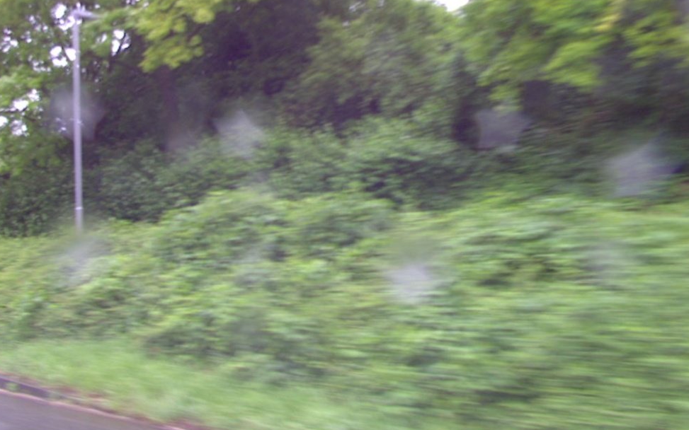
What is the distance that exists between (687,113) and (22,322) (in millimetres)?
12160

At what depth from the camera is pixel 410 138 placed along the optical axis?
14119mm

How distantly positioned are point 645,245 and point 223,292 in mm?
4377

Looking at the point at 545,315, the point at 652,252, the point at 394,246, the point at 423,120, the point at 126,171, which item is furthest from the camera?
the point at 126,171

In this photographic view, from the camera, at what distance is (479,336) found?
568 cm

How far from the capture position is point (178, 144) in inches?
813

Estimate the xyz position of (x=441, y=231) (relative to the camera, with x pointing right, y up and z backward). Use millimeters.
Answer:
(1133, -197, -8671)

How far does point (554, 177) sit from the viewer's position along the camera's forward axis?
14.3m

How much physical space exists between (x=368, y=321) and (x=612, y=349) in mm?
2402

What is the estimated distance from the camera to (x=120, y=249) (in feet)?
36.9

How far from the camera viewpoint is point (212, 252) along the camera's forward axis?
358 inches

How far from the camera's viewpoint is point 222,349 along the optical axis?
7.17m

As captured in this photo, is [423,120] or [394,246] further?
[423,120]

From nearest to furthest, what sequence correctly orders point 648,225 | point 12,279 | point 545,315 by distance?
1. point 545,315
2. point 648,225
3. point 12,279

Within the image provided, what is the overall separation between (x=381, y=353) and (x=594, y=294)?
6.12 feet

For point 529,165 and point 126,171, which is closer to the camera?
point 529,165

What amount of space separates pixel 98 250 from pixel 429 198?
20.9 ft

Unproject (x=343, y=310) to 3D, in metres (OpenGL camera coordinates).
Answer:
(-0.02, -0.92, -6.96)

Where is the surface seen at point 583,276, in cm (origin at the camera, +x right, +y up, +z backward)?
(224, -57, -704)

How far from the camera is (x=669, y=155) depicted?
13.3 meters

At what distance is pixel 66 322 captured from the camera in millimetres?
9385

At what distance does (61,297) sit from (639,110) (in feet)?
36.3

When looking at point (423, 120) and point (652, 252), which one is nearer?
point (652, 252)
